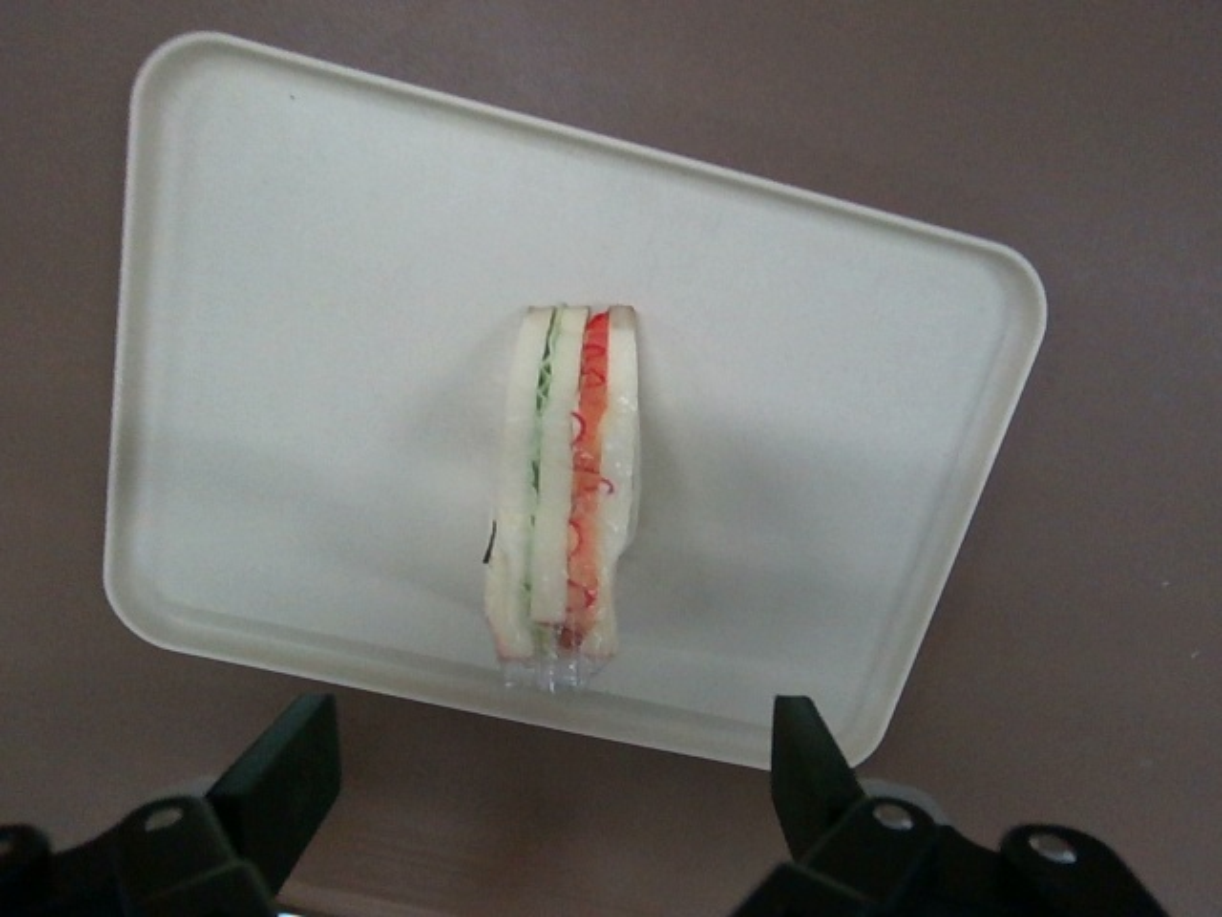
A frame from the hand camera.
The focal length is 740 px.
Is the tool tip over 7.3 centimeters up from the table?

Yes.

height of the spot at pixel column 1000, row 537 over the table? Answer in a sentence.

Relative to the table, the height of the spot at pixel column 1000, row 537 is 0.0 centimeters.

